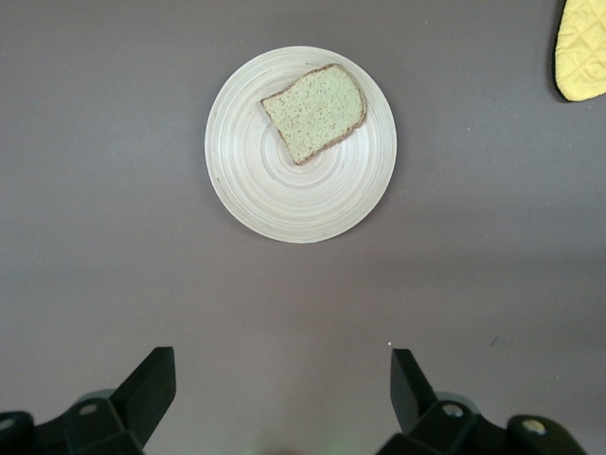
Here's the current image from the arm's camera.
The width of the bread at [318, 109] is 14.0 cm.
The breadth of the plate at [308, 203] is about 29.9 cm.
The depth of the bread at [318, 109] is 56.8 cm.
